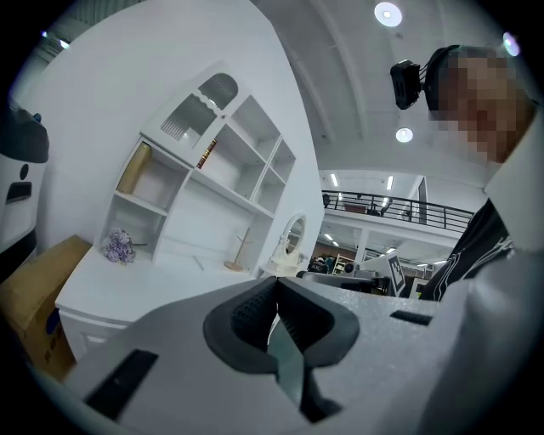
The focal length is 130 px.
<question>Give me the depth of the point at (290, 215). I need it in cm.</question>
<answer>168.2 cm</answer>
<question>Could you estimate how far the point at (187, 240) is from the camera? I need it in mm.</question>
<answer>773 mm</answer>
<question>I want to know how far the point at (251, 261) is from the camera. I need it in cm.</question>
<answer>100.5 cm</answer>
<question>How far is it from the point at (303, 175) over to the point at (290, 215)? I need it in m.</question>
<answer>0.619 m</answer>
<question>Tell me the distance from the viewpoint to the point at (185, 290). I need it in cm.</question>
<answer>41.3 cm</answer>
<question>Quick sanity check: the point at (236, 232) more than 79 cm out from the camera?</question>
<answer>yep</answer>
